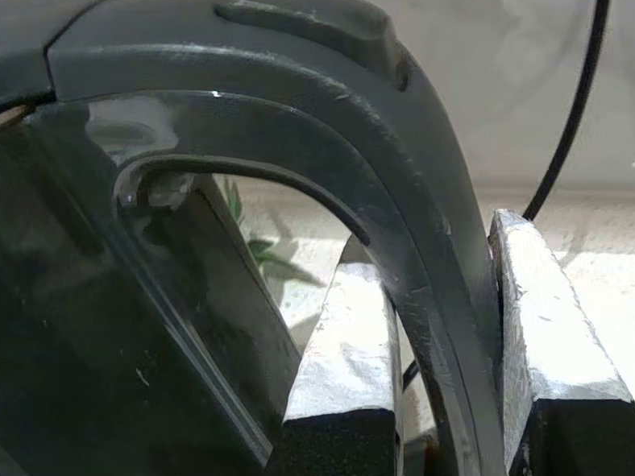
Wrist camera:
**Question:** Quick one: the spot at pixel <564, 78> or the spot at pixel <523, 163>, which is farther out from the camera?
**Answer:** the spot at pixel <523, 163>

**Question:** i need the depth for the spot at pixel <599, 250>
**Answer:** ~13.4 inches

**Question:** depth of the spot at pixel <506, 85>
**Answer:** ~12.1 inches

**Question:** Quick one: depth of the spot at pixel <612, 233>?
**Answer:** ~13.2 inches

